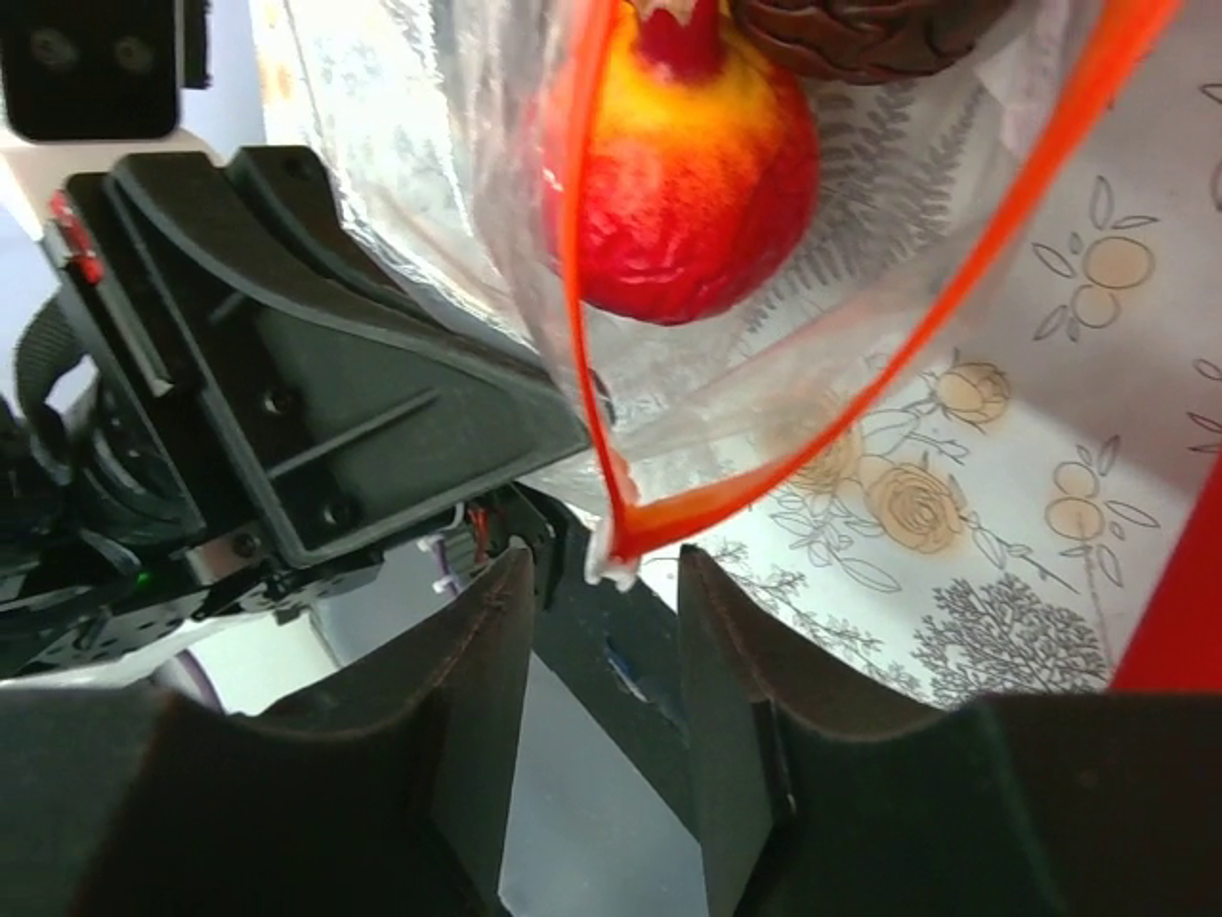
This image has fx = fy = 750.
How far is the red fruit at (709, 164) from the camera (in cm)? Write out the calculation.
Physical span: about 4.6 cm
Opposite edges: (587, 152), (815, 175)
Span in the image = sqrt((815 - 587)^2 + (175 - 152)^2) = 229 px
Depth = focal length * physical span / span in the image = 750 * 4.6 / 229 = 15.1 cm
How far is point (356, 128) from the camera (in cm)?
41.1
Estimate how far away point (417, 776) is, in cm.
6.1
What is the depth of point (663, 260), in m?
0.144
